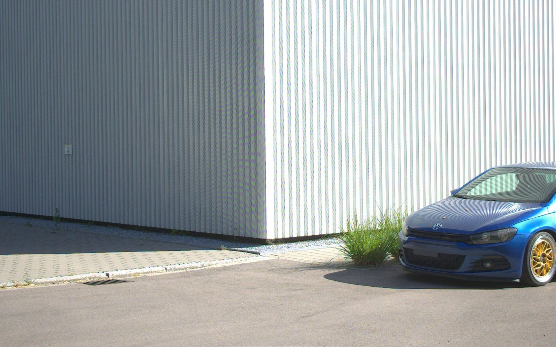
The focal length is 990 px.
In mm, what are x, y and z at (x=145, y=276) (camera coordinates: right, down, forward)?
(-1644, 1330, 12524)

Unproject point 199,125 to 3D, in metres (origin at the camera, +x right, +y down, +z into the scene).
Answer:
(-1.26, -0.72, 16.25)

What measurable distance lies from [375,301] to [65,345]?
3665mm

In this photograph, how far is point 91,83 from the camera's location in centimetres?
1907

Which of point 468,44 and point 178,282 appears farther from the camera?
point 468,44

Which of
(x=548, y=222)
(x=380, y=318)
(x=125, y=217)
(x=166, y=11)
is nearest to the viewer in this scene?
(x=380, y=318)

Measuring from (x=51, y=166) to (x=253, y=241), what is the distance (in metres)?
6.78

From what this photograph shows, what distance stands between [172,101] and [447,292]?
750 centimetres

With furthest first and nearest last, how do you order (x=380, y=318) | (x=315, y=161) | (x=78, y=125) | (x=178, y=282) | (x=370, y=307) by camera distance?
(x=78, y=125)
(x=315, y=161)
(x=178, y=282)
(x=370, y=307)
(x=380, y=318)

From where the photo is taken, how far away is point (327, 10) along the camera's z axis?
50.6ft

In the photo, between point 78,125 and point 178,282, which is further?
point 78,125

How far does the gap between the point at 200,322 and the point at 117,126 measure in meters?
9.88

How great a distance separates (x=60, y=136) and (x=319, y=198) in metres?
7.04

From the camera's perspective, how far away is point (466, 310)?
9.84 meters

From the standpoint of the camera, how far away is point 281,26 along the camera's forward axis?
14.8 m

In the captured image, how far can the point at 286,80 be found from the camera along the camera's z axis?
14.9m

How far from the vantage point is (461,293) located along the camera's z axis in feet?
35.7

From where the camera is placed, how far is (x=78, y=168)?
19.6 metres

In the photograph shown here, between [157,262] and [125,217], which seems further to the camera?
[125,217]

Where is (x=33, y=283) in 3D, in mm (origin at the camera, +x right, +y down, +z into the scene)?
(-2872, 1340, 11744)

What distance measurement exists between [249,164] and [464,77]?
4.63 m

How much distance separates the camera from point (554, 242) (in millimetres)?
11020

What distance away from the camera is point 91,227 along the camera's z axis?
19.0 meters
